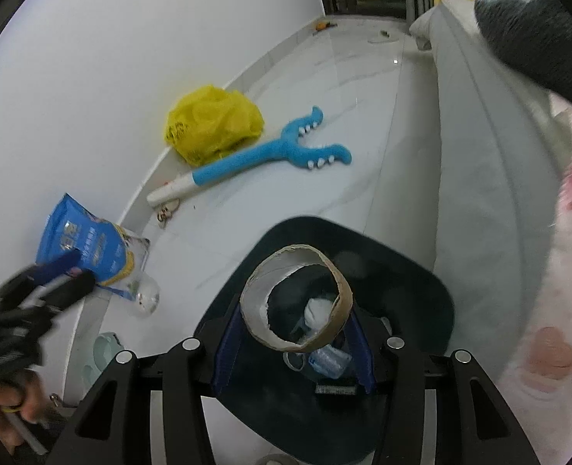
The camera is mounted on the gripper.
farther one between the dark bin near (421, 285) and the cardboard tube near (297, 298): cardboard tube
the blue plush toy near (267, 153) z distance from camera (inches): 26.8
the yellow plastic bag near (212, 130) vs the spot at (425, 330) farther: yellow plastic bag near (212, 130)
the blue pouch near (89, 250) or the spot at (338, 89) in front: blue pouch near (89, 250)
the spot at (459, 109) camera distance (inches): 10.2
